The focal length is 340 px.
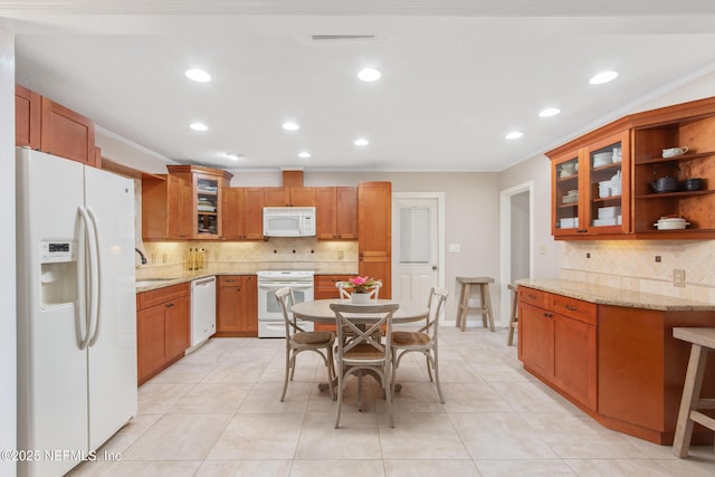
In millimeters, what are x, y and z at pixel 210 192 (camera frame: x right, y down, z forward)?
(-2142, -668, 4949)

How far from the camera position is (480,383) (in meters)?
3.20

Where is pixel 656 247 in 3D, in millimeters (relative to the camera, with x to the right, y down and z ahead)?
(2348, 70, 2668)

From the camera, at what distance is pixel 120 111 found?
117 inches

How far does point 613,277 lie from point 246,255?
4.73 meters

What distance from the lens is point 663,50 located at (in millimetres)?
2057

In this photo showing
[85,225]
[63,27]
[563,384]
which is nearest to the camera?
[63,27]

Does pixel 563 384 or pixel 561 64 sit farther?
pixel 563 384

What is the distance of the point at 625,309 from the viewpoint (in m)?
2.31

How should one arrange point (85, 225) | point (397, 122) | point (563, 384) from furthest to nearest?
point (397, 122), point (563, 384), point (85, 225)

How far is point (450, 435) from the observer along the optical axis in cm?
233

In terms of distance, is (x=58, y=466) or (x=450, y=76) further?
(x=450, y=76)

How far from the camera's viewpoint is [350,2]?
1463 millimetres

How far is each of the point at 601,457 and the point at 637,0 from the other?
2481 mm

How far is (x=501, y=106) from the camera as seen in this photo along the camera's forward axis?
9.50 feet

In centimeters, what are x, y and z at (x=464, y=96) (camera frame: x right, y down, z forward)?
(85, -112, 269)

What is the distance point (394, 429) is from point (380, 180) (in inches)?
149

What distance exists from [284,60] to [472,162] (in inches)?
138

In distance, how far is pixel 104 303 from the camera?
209 cm

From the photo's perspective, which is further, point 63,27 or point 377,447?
point 377,447

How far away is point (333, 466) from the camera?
2.00 metres

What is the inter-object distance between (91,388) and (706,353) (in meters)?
3.63

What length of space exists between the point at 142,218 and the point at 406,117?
338 centimetres
